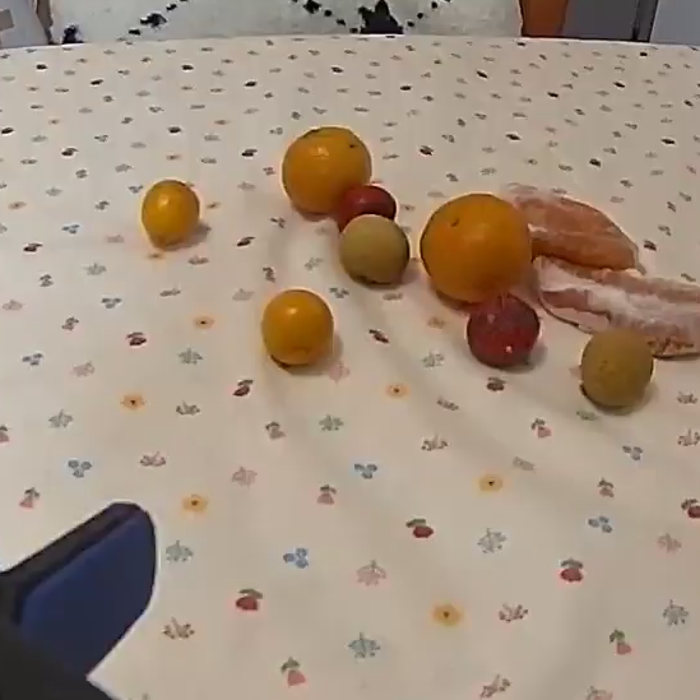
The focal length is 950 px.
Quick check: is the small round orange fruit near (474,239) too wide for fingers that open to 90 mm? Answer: No
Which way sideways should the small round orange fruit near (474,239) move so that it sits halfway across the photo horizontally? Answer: Left
